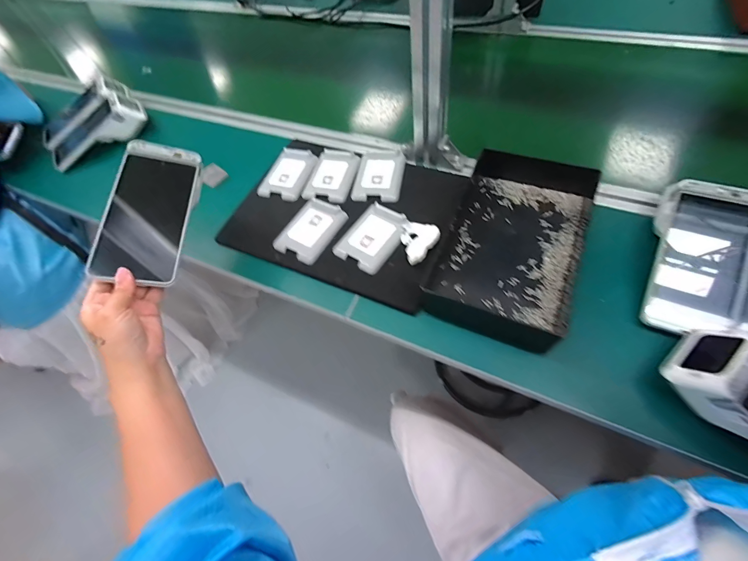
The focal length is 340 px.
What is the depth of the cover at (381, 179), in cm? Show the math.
Edges: (356, 176), (403, 176)
Actual size ≈ 7.7 cm
Size in the image = 403 - 356 = 47 px
Distance from the camera = focal length × actual size / size in the image = 340 × 7.7 / 47 = 55.7 cm
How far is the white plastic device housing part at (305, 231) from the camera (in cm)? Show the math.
Edges: (337, 205), (297, 258)
Actual size ≈ 10.2 cm
Size in the image = √((337 - 297)² + (258 - 205)²) = 66 px
Distance from the camera = focal length × actual size / size in the image = 340 × 10.2 / 66 = 52.5 cm
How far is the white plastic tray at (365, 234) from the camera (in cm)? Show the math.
Edges: (404, 215), (359, 268)
Actual size ≈ 10.1 cm
Size in the image = √((404 - 359)² + (268 - 215)²) = 70 px
Distance from the camera = focal length × actual size / size in the image = 340 × 10.1 / 70 = 49.1 cm
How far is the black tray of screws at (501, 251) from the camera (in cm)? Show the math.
Edges: (531, 157), (493, 338)
Actual size ≈ 25.1 cm
Size in the image = √((531 - 493)² + (338 - 157)²) = 185 px
Distance from the camera = focal length × actual size / size in the image = 340 × 25.1 / 185 = 46.1 cm
